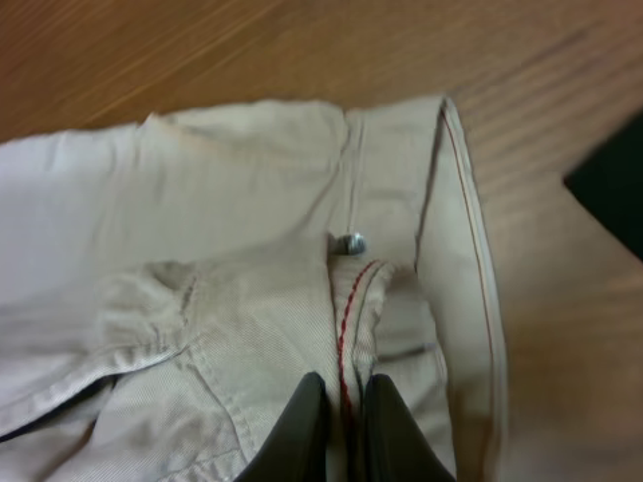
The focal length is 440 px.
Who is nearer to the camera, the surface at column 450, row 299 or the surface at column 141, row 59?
the surface at column 450, row 299
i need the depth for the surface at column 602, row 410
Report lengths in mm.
193 mm
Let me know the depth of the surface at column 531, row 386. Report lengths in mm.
205 mm
